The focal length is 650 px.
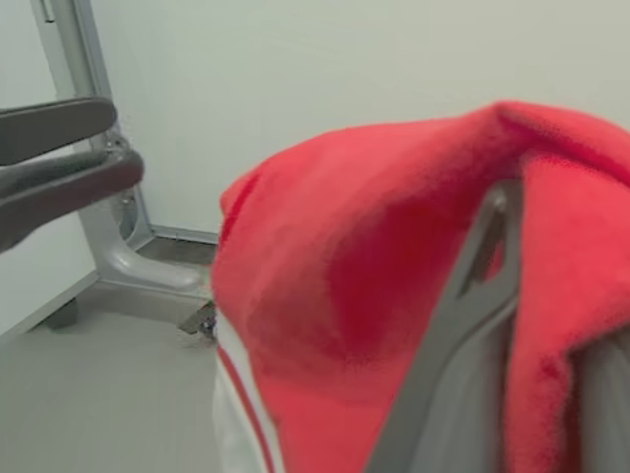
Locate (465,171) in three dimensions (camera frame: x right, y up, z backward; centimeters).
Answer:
(2.5, 1.0, -10.7)

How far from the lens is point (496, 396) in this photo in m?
0.075

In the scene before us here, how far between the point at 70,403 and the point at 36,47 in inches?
17.74

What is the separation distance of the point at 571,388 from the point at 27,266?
3.190ft

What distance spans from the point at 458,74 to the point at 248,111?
322 mm

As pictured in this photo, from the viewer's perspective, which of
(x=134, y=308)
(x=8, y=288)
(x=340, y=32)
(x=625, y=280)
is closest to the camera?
(x=625, y=280)

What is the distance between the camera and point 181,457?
2.783ft

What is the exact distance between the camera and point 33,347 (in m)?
1.087

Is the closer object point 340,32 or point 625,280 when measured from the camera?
point 625,280

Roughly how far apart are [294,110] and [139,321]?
1.301 ft

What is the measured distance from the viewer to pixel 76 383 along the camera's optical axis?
1001 millimetres

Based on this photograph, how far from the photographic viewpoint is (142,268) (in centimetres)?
103.5

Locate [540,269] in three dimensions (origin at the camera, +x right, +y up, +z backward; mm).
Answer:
(29, -5, -83)

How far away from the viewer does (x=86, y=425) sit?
36.50 inches

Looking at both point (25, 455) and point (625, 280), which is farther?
point (25, 455)

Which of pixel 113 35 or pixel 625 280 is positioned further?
pixel 113 35

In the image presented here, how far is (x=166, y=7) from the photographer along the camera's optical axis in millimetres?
951

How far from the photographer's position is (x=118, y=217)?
43.42 inches

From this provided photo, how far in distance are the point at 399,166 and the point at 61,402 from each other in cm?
94.4

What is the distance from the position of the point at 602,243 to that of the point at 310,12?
0.825m

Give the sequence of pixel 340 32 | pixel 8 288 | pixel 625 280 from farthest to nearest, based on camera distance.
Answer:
pixel 8 288 → pixel 340 32 → pixel 625 280

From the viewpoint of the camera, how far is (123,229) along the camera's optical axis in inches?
45.08

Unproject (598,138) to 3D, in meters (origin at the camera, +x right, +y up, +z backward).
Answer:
(0.042, 0.014, -0.092)
